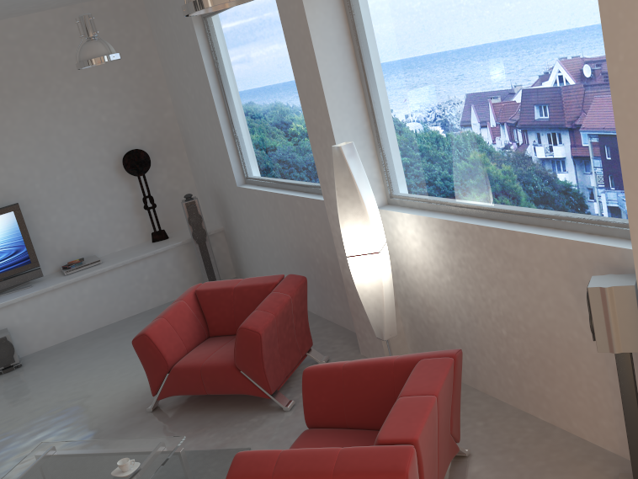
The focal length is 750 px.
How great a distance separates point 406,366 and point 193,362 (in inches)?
83.6

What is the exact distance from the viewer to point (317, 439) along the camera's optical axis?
13.4 feet

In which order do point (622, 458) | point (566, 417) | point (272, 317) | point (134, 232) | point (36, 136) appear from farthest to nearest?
point (134, 232) > point (36, 136) > point (272, 317) > point (566, 417) > point (622, 458)

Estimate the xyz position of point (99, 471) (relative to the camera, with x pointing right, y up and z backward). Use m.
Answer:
(-1.34, -1.42, -4.50)

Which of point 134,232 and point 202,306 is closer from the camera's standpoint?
point 202,306

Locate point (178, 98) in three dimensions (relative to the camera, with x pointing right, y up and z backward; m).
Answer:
(-1.66, 1.65, -8.72)

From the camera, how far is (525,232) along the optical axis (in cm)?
409

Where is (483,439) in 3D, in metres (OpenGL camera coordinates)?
(0.97, -1.18, -4.44)

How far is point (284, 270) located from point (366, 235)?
8.85 feet

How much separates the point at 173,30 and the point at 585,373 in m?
5.83

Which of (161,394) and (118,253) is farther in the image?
(118,253)

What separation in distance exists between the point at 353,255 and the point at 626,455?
6.46 feet

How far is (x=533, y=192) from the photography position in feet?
13.6

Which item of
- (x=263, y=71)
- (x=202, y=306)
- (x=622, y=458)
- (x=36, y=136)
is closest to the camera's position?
(x=622, y=458)

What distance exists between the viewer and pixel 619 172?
11.7ft

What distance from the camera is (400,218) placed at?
519 cm

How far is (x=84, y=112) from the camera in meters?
8.52

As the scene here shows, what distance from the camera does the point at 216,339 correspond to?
6026 millimetres

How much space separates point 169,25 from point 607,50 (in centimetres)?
604

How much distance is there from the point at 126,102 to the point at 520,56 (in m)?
5.90

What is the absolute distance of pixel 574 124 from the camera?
146 inches

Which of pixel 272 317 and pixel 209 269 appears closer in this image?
pixel 272 317

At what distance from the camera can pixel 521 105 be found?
3992 millimetres
